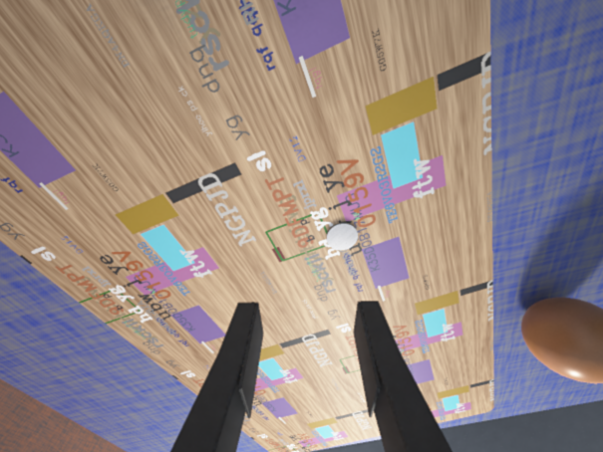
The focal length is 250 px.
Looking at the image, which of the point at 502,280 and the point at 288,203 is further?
the point at 502,280

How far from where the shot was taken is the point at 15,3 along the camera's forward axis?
0.11 meters

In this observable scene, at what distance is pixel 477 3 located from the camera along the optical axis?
0.392ft

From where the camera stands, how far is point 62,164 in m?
0.15

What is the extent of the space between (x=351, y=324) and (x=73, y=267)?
0.783 feet

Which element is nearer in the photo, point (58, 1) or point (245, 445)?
point (58, 1)

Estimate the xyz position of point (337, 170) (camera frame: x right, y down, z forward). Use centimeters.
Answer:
(2.4, -3.6, 16.0)

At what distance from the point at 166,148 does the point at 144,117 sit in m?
0.02

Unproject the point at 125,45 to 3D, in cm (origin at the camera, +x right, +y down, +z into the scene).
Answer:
(-8.9, -9.1, 12.3)

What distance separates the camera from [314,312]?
229 millimetres

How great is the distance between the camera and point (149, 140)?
14.7cm

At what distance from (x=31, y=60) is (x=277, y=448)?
0.51m

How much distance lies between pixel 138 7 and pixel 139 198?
103mm

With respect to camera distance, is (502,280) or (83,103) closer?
(83,103)

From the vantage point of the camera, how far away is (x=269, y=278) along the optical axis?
0.20 m

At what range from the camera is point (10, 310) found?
0.21 meters

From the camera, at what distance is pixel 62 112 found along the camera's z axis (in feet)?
0.45
